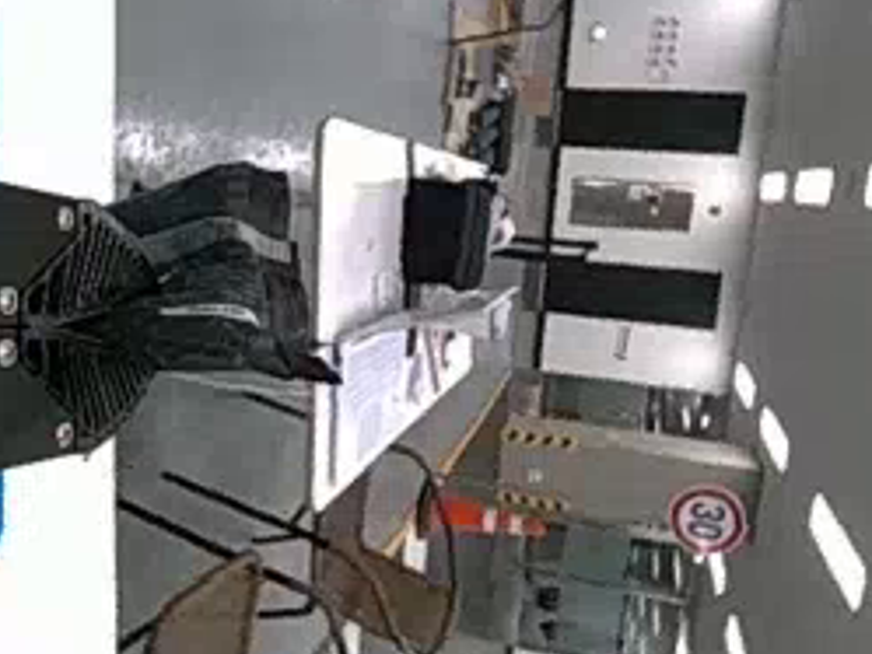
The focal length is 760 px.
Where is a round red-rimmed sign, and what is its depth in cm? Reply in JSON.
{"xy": [709, 522], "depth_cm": 486.8}
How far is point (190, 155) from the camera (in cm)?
206.2
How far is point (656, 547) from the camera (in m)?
10.214
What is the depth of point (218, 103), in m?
2.185
